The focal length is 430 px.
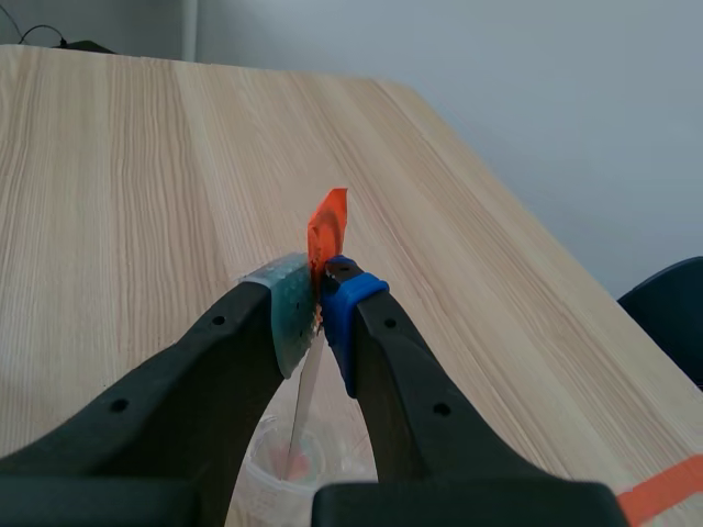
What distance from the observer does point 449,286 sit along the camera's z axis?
0.421m

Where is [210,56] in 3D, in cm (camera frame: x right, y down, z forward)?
(-40.3, -55.8, 116.0)

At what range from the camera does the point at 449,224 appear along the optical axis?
498mm

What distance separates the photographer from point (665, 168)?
2.744 feet

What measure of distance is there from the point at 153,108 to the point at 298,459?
1.445 feet

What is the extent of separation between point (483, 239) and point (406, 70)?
0.611 metres

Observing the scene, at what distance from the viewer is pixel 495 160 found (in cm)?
97.0

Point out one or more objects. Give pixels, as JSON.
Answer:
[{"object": "metal plate", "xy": [305, 399]}]

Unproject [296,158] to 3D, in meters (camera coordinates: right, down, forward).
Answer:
(-0.074, -0.122, 0.509)

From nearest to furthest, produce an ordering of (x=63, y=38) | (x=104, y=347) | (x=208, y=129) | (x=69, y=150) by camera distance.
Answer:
(x=104, y=347)
(x=69, y=150)
(x=208, y=129)
(x=63, y=38)

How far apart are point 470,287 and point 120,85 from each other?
48.1cm

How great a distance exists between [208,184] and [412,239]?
217 millimetres

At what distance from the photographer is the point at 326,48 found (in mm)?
1008

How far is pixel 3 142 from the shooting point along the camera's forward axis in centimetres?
39.7

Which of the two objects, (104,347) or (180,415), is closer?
(180,415)

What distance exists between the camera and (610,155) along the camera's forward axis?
2.828 feet

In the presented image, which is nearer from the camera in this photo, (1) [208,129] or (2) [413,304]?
(2) [413,304]

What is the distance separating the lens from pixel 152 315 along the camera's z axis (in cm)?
31.0
